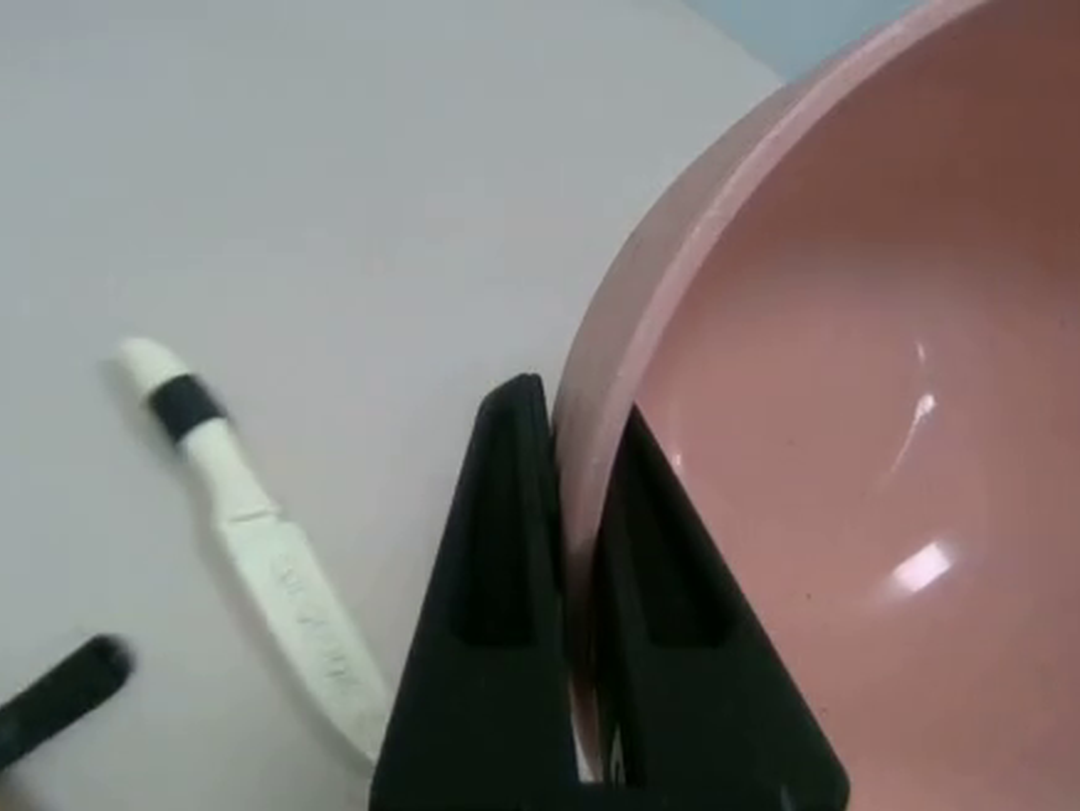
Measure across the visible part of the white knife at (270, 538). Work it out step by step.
Actual size ≈ 3.0 cm
Edge pixels: (229, 562), (296, 524)
Size in pixels = sqrt((296 - 229)^2 + (562 - 524)^2) = 77 px
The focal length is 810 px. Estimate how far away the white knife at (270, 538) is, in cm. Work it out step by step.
Depth = focal length * actual size / size in pixels = 810 * 3.0 / 77 = 31.6 cm
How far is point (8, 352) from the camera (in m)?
0.341
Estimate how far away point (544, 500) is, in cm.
9.2
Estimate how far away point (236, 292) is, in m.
0.394
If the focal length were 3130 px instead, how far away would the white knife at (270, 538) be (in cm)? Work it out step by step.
Depth = focal length * actual size / size in pixels = 3130 * 3.0 / 77 = 121.9 cm
